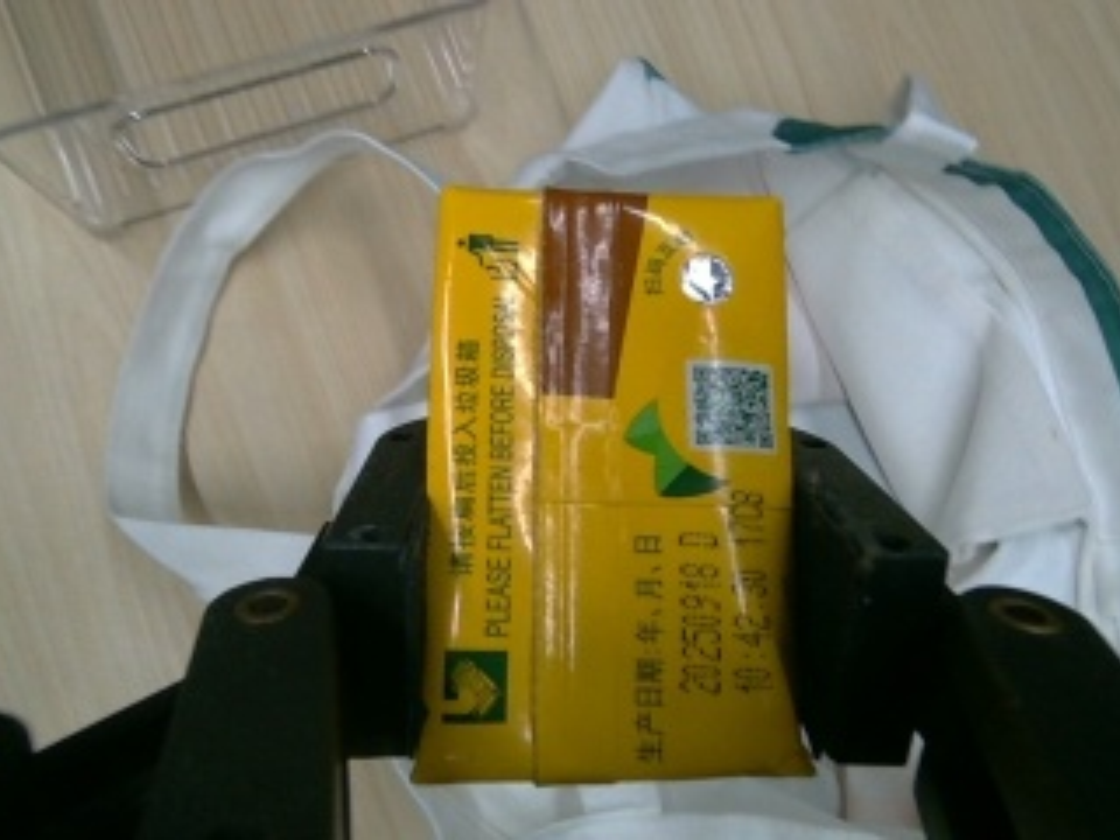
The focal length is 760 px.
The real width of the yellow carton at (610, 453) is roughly 3.9 centimetres.
